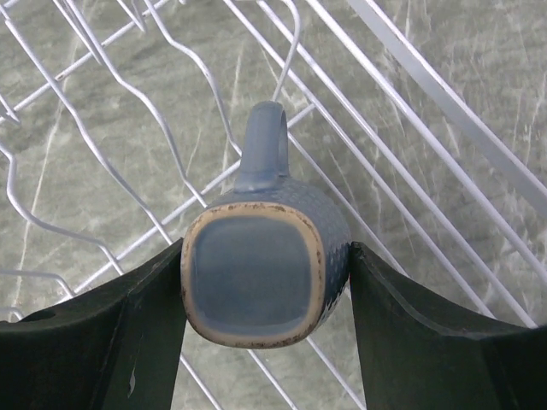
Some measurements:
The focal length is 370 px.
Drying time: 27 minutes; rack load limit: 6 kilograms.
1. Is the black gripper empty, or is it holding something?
The gripper is holding an object.
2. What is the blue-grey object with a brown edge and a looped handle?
Mug
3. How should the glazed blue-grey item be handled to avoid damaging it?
Grip gently and avoid knocking it.
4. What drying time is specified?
The specified drying time is 27 minutes.
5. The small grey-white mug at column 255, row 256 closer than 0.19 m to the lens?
Yes.
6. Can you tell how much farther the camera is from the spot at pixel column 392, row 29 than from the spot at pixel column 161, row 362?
~0.122 m.
